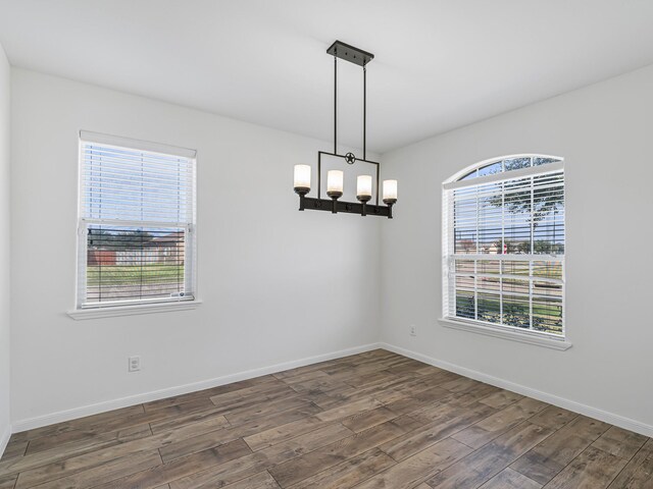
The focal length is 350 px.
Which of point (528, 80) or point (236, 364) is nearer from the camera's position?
point (528, 80)

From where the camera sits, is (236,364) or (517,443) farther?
(236,364)

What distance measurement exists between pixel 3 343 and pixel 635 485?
4109 mm

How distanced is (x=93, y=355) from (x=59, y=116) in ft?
6.36

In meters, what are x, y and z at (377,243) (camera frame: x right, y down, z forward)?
(0.70, -0.01, 4.84)

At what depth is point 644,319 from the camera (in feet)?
8.52

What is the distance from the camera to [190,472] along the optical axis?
2.16 m

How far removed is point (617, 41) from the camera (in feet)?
7.44

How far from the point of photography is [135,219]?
310 cm

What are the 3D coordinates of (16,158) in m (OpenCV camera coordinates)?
(-2.31, -0.64, 2.61)

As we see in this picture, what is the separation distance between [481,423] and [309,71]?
3061mm

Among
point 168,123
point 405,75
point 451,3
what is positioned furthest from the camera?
point 168,123

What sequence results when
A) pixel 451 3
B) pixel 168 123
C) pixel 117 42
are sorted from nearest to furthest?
pixel 451 3 → pixel 117 42 → pixel 168 123

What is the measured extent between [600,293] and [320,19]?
2.93 meters

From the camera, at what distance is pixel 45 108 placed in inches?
107

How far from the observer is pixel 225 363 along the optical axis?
3.56 metres

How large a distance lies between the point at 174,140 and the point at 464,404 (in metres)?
3.58

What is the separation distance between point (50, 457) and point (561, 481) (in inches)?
126

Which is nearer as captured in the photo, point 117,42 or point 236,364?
point 117,42

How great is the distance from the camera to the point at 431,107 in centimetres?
332

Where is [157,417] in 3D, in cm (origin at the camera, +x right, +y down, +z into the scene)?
(-137, 141, 285)

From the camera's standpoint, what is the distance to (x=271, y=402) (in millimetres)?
3135

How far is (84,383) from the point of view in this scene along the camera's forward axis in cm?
284
